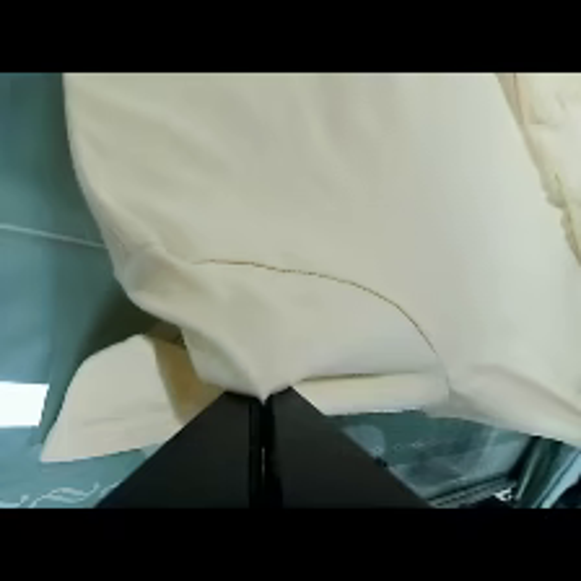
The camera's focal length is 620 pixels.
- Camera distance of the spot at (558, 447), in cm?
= 82.8
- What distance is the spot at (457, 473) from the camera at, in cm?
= 63.4
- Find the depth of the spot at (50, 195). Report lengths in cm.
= 19.6
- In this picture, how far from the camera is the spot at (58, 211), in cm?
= 20.0
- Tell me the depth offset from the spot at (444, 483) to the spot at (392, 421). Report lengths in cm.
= -15.9
